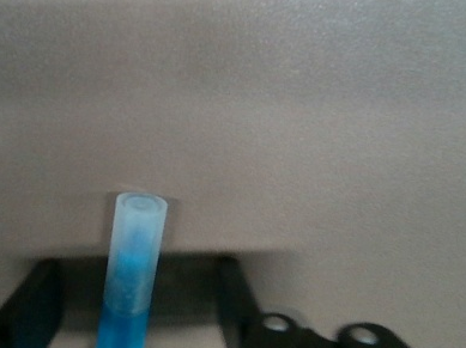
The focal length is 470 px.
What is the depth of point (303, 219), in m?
0.147
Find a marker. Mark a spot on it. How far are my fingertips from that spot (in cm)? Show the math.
Where the fingertips would meet: pixel (137, 278), depth ≈ 16.4 cm
Marker: pixel (129, 299), depth ≈ 14.1 cm
Forward = object depth − fingertip depth = 14.1 − 16.4 = -2.3 cm
Right of the fingertips ≈ -0.1 cm
Down from the fingertips ≈ -0.2 cm
Total distance = √(forward² + right² + down²) = √((-2.3)² + (-0.1)² + (-0.2)²) = 2.3 cm
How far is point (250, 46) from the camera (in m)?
0.134
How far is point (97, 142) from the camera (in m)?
0.141
